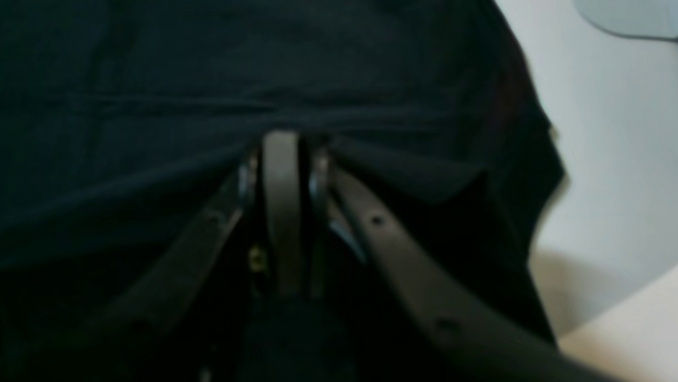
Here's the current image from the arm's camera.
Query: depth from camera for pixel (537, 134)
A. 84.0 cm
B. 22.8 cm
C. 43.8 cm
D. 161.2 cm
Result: B
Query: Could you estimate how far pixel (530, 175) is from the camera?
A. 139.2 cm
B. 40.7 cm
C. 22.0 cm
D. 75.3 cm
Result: C
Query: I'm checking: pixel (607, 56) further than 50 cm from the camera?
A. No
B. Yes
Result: A
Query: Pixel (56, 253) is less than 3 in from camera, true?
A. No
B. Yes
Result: A
